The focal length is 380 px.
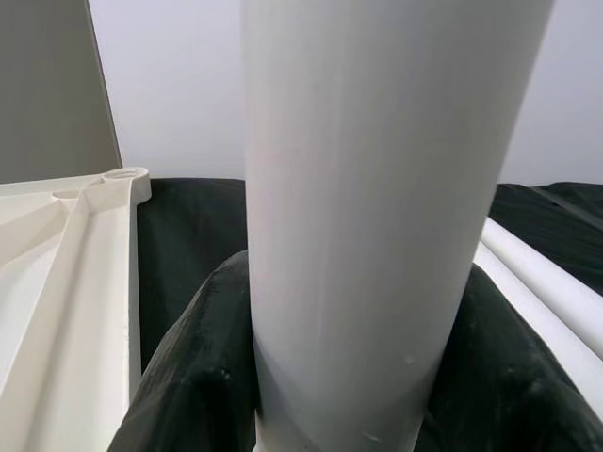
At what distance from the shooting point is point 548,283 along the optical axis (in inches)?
11.16

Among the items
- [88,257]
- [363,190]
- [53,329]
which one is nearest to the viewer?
[363,190]

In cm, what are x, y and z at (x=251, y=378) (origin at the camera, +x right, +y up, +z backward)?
(-0.8, -2.6, -6.2)

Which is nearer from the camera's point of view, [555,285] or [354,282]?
[354,282]

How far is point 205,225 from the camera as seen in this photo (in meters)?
0.426

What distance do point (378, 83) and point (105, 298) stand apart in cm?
29.5

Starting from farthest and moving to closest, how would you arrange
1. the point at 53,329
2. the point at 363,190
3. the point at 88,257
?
the point at 88,257 → the point at 53,329 → the point at 363,190

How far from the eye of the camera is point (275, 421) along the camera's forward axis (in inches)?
2.57

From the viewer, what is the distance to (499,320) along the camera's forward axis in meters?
0.060

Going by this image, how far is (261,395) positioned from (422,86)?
0.181 feet

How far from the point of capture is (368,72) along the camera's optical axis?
49 mm

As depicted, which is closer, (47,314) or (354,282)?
(354,282)

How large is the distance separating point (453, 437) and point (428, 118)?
5.0 centimetres

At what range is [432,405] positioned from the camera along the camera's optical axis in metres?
0.066

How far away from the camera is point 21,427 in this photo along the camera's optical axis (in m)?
0.178

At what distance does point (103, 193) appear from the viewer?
1.517 feet

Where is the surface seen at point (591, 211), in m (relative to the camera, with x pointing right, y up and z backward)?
(0.356, 0.012, -0.462)

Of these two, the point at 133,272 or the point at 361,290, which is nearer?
the point at 361,290

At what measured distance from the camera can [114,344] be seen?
0.241 m

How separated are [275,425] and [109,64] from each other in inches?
21.49

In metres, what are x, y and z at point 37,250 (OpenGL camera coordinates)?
(-0.246, -0.027, -0.352)

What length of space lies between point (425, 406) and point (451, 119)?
0.162ft
